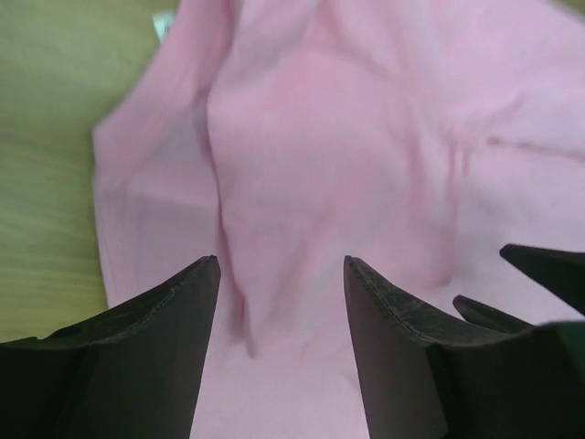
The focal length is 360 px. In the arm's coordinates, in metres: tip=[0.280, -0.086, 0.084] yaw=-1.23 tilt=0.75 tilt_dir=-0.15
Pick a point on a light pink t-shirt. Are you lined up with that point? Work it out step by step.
Light pink t-shirt: at (291, 136)
Going straight down, the gripper lands at: (236, 225)
Offset right in the image ≈ 0.035 m
Offset up in the image ≈ 0.051 m
Image right, in the arm's axes = (cos(yaw), sin(yaw)) = (cos(-1.23), sin(-1.23)) = (0.334, -0.942)
Image up, in the arm's axes = (-sin(yaw), cos(yaw)) = (0.942, 0.334)
Move = offset right × image right + offset up × image up = 0.035 × (0.334, -0.942) + 0.051 × (0.942, 0.334) = (0.060, -0.016) m
Target = tip + move = (0.280, -0.086) + (0.060, -0.016) = (0.340, -0.102) m
Distance to move = √(0.060² + (-0.016)²) = 0.062 m
Lined up (within 0.02 m)? 0.062 ≥ 0.02, so no
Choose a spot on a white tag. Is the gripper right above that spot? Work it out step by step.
White tag: at (163, 18)
Going straight down, the gripper lands at: (236, 225)
Offset right in the image ≈ -0.033 m
Offset up in the image ≈ 0.108 m
Image right, in the arm's axes = (cos(yaw), sin(yaw)) = (cos(-1.23), sin(-1.23)) = (0.334, -0.942)
Image up, in the arm's axes = (-sin(yaw), cos(yaw)) = (0.942, 0.334)
Move = offset right × image right + offset up × image up = -0.033 × (0.334, -0.942) + 0.108 × (0.942, 0.334) = (0.091, 0.067) m
Target = tip + move = (0.280, -0.086) + (0.091, 0.067) = (0.371, -0.019) m
Distance to move = √(0.091² + 0.067²) = 0.113 m
Lined up (within 0.02 m)? 0.113 ≥ 0.02, so no
